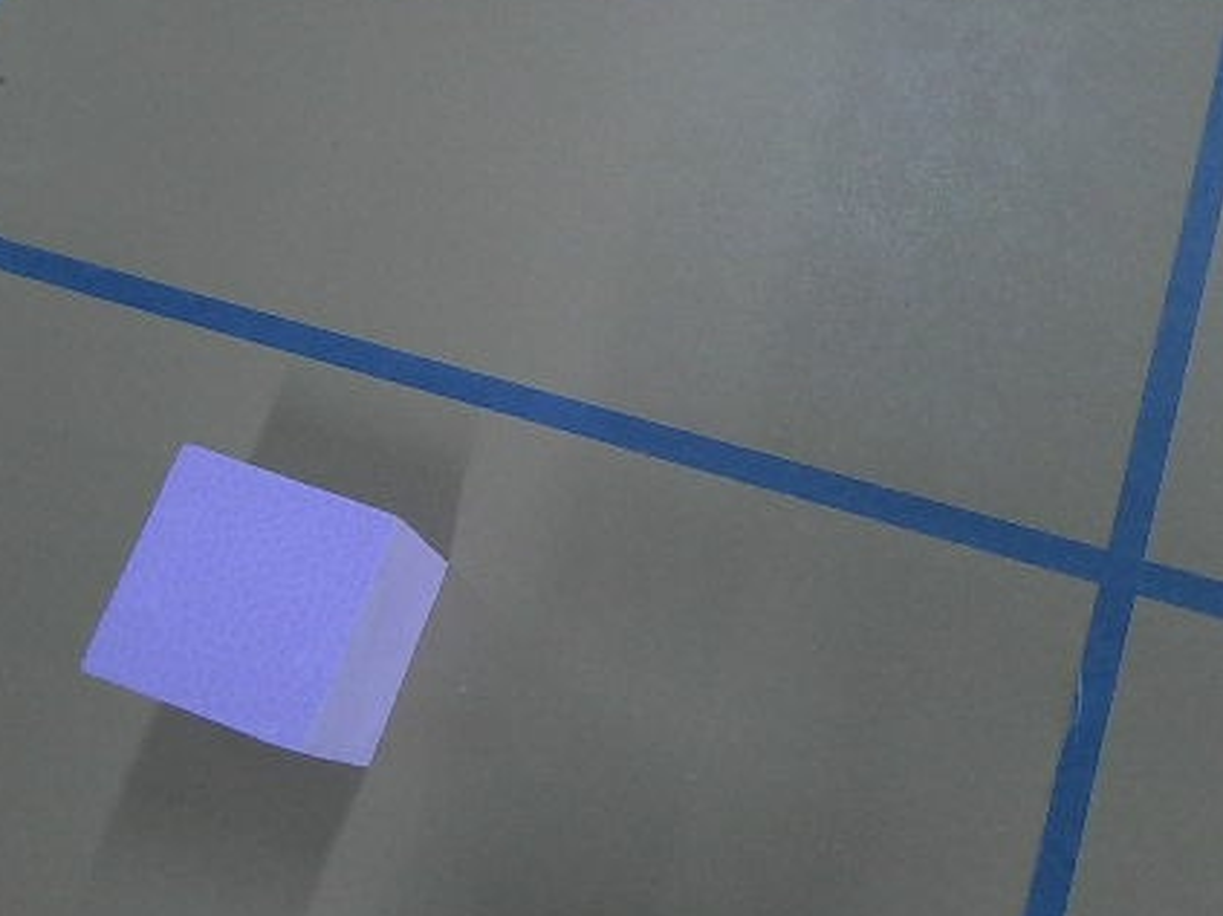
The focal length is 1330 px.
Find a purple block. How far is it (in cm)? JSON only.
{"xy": [270, 605], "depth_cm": 32.5}
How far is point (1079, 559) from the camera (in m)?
0.374
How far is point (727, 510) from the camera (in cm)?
38.6
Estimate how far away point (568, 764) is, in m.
0.368
